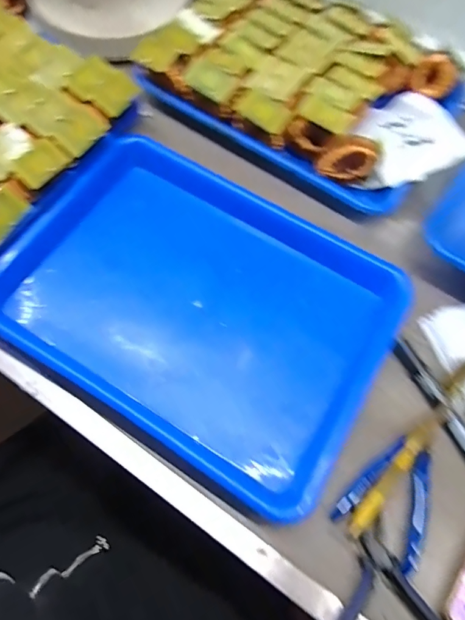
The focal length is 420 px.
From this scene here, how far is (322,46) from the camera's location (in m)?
0.479

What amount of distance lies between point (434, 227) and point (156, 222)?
0.271 meters

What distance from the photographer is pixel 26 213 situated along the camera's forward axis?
38.0 centimetres

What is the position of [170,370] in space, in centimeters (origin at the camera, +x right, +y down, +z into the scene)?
(-5.8, 5.6, 38.0)

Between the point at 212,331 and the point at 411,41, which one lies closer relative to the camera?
the point at 212,331

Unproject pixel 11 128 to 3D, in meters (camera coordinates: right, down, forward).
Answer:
(-0.208, -0.169, 0.379)

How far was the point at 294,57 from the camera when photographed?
0.463 m

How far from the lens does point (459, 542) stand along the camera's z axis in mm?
347

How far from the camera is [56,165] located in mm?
380

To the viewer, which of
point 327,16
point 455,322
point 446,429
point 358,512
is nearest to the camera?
point 358,512

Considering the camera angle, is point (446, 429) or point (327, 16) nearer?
point (446, 429)

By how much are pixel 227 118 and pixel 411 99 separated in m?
0.224

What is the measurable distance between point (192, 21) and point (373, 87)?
0.210 metres

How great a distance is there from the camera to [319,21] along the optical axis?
0.500 m

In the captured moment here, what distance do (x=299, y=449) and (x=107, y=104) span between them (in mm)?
389

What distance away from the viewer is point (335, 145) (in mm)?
432

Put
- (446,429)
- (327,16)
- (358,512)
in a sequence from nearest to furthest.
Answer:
1. (358,512)
2. (446,429)
3. (327,16)

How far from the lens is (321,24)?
1.630 ft

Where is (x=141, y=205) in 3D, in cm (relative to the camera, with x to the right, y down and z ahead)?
(-9.7, -10.9, 43.5)

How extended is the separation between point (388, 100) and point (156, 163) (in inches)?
11.44

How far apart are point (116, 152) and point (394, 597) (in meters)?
0.456

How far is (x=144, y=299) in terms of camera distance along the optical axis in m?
0.403

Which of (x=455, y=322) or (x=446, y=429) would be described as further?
(x=455, y=322)
